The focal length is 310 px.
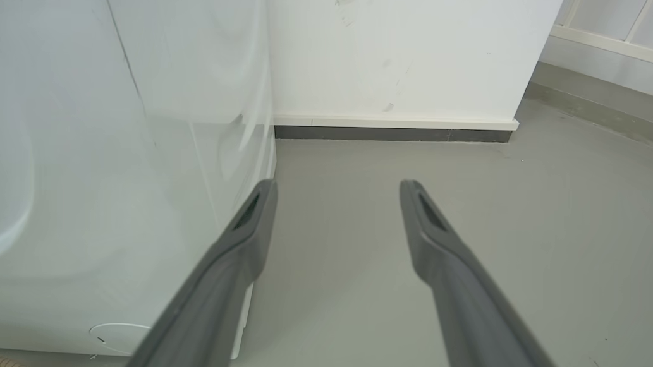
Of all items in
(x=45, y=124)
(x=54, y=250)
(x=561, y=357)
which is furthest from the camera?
(x=561, y=357)

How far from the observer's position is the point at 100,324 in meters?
0.37

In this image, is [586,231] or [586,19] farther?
[586,19]

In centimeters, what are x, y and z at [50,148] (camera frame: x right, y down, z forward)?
(-17.8, -2.2, 19.9)

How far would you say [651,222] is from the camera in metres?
0.69

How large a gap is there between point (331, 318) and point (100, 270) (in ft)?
1.14

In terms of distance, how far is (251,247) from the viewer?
0.09 meters

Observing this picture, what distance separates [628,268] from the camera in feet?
1.96

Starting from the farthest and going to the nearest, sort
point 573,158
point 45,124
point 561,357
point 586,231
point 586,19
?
point 586,19
point 573,158
point 586,231
point 561,357
point 45,124

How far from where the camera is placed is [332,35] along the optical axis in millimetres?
731

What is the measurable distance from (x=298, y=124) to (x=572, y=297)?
723 millimetres

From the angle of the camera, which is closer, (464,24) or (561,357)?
(561,357)

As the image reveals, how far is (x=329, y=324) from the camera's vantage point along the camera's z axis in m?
0.52

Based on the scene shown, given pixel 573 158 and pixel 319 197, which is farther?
pixel 573 158

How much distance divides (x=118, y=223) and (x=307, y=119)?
66.4 cm

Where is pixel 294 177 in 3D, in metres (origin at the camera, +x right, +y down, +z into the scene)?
(-0.080, -0.016, 0.793)

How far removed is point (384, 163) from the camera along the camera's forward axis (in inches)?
33.13

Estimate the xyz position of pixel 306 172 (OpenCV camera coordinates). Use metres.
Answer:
(-0.052, -0.031, 0.809)

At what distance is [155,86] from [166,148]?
42 millimetres

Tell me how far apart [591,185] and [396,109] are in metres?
0.55

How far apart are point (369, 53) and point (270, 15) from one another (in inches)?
9.80

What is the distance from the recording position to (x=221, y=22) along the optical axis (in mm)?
338

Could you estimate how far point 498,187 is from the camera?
2.536 feet
